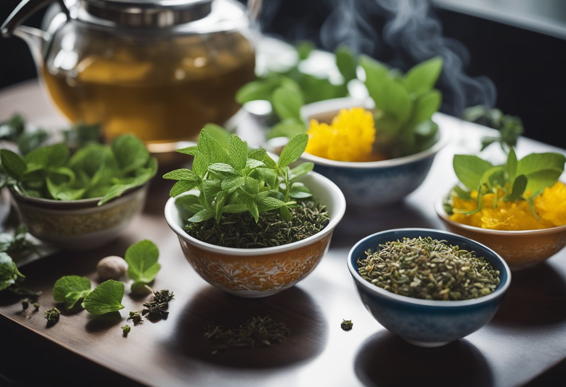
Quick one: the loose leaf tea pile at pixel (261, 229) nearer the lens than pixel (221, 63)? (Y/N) Y
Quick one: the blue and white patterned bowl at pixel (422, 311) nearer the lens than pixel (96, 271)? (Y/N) Y
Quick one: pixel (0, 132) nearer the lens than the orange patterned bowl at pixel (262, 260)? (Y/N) N
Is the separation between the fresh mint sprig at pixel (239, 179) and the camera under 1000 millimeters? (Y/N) Y
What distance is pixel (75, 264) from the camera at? 65.6 centimeters
